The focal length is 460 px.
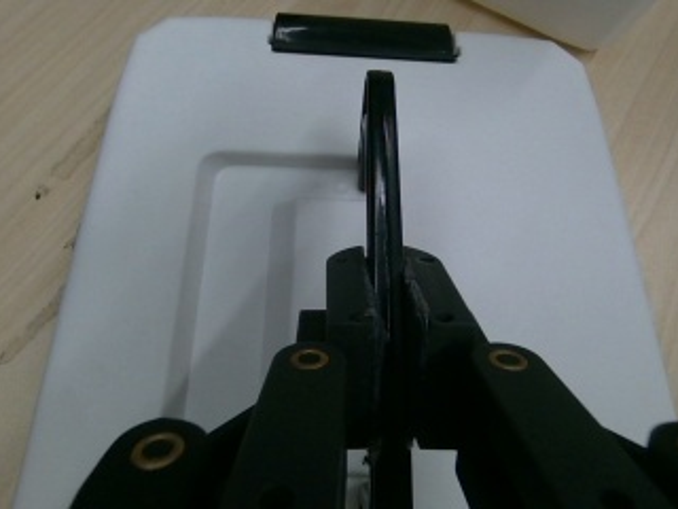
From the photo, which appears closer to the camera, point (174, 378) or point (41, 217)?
point (174, 378)

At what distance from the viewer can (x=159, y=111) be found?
0.16 m

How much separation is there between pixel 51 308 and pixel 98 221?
44 mm

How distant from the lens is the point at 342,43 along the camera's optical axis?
0.17 metres

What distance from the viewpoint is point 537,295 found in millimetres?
153

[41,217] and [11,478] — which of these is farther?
[41,217]

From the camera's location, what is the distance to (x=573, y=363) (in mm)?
149

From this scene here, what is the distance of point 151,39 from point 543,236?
15.8 centimetres

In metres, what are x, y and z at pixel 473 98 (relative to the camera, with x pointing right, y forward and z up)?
(0.050, 0.169, 0.057)

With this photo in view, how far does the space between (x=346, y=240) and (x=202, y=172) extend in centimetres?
5.4

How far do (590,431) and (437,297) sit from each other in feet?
0.11

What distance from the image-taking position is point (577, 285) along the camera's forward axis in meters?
0.15

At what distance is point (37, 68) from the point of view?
194mm

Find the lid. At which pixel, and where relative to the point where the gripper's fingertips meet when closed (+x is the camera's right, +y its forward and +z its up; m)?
(537, 213), offset (0.059, 0.047, 0.022)

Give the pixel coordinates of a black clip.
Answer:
(363,37)

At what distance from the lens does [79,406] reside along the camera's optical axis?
0.439 ft

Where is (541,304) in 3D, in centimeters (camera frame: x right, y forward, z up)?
(6.7, 15.3, -1.7)

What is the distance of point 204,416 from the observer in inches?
5.50
